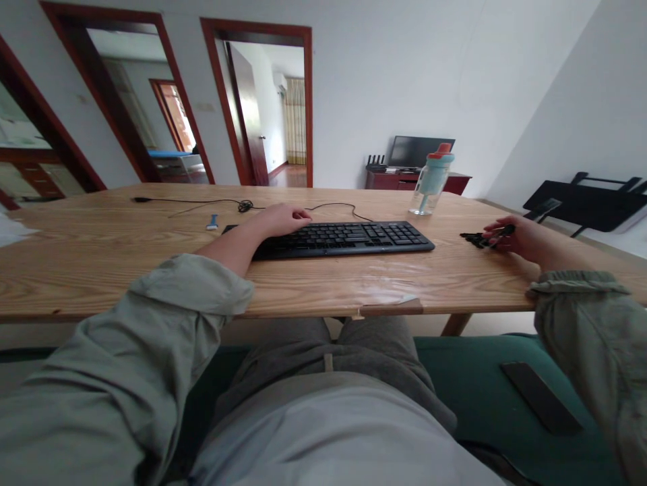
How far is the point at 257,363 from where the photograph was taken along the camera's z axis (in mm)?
411

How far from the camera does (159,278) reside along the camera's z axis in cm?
21.8

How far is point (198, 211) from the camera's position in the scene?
58.2 cm

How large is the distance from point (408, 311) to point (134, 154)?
350.3 cm

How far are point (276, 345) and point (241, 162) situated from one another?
2765mm

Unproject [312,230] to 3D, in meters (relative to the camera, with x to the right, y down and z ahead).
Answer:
(-0.021, -0.035, 0.444)

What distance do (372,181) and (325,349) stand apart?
7.677ft

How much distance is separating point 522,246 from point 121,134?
3.389 m

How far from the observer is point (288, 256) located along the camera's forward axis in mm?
381

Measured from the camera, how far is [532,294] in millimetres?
290

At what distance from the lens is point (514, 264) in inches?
14.78

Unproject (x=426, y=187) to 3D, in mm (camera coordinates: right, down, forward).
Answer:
(290, -204, 562)

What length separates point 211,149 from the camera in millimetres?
2346

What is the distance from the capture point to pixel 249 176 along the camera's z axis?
109.88 inches

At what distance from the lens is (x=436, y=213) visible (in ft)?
2.057

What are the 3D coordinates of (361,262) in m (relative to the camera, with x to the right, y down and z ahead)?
(0.069, 0.045, 0.371)

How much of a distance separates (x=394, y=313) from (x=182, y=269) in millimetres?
265

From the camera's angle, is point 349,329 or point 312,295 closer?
point 312,295

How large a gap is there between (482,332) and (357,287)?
0.972 meters
